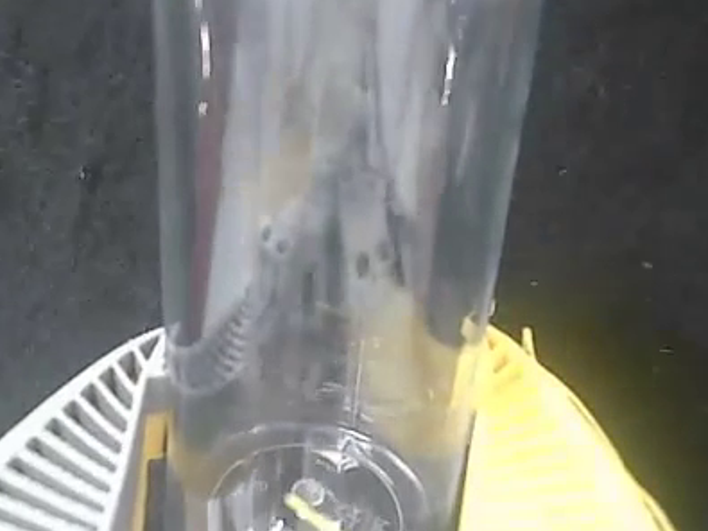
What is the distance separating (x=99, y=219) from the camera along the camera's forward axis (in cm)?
19.4

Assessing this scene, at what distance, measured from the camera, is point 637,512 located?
0.09 meters

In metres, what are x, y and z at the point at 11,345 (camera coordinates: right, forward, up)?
(-0.085, 0.197, -0.020)

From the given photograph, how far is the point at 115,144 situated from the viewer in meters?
0.19

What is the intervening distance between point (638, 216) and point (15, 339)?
146 millimetres

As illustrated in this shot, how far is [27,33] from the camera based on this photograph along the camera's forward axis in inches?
8.02

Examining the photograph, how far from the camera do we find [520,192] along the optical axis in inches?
6.71

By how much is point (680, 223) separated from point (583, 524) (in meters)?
0.09

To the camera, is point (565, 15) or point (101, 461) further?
point (565, 15)

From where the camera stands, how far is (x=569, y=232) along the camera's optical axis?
16.7 cm

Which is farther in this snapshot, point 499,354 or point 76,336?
point 76,336

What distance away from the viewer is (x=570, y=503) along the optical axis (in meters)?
0.09

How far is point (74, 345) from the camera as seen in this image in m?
0.19

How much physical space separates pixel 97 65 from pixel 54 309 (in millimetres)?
62

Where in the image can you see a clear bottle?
[336,174]

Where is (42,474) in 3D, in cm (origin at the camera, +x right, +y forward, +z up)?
(-3.7, 9.4, -2.5)

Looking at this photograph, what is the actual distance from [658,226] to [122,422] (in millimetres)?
110
